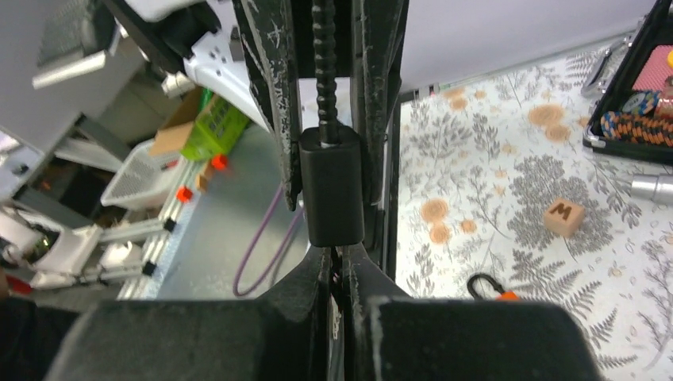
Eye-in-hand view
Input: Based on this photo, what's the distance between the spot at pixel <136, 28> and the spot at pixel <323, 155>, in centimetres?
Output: 41.8 cm
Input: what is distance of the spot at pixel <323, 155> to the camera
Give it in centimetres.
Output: 9.9 cm
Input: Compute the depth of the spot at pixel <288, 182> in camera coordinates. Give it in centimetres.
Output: 11.0 cm
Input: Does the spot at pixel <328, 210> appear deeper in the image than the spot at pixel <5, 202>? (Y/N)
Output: N
